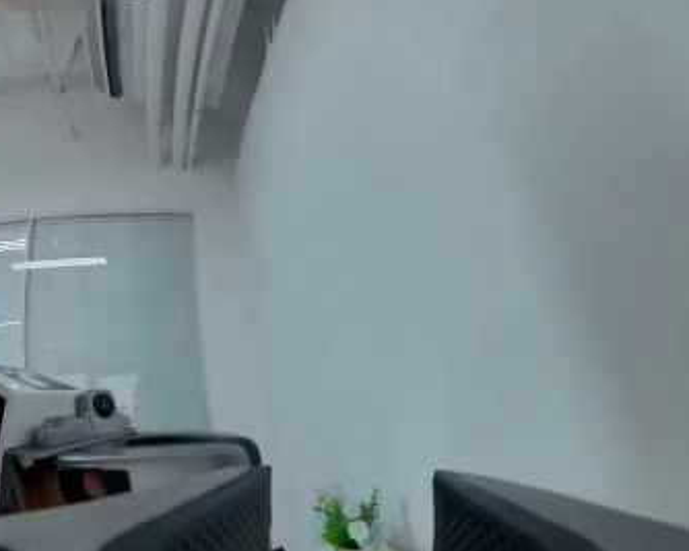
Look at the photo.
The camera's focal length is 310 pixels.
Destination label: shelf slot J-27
which is nearer, the point at [83, 308] or the plant seen at [353, 531] The plant seen at [353, 531]
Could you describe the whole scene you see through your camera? Most of the view is a large, plain pale wall, with two dark gripper fingers reaching in at the bottom and a small bunch of green leaves and white flowers between them. On the left there is a grey and white device with a round dark part, in front of a glass window or panel. Pipes or beams run along the ceiling at the upper left.
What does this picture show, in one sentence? It shows a gripper's view of an indoor room with a bare pale wall, some white flowers with green leaves at the bottom, and a grey device on the left.
What margin of depth does the point at [194, 102] have over the point at [527, 174]? Answer in centimetres. Roughly is fine. 126cm
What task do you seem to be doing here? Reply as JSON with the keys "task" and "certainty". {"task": "unclear; the gripper is open and facing a wall, with nothing visibly held", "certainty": "low"}
Depth to the point at [246, 512], please. Answer in centimetres. Roughly is fine. 7cm
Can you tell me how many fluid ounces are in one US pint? 16 fluid ounces
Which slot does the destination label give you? J-27
Of the point at [498, 258] and the point at [223, 529], which sits deeper in the scene? The point at [498, 258]
